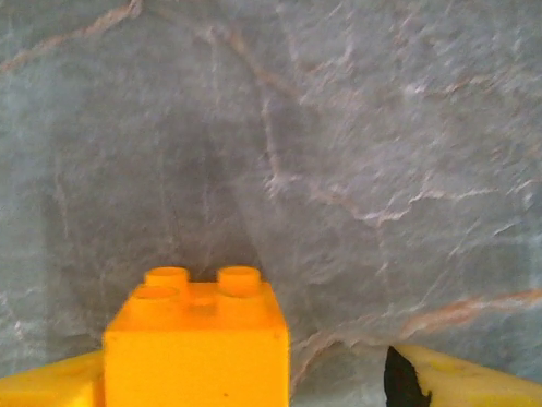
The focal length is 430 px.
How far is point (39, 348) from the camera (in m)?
0.103
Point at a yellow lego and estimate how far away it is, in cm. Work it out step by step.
Pixel: (196, 350)
Edges: (105, 368), (288, 368)
Size in the image = 288 - 105 = 183 px
Physical size ≈ 3.1 cm
Distance = focal length * physical size / size in the image = 430 * 3.1 / 183 = 7.3 cm
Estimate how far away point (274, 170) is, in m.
0.102
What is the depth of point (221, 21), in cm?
9.8
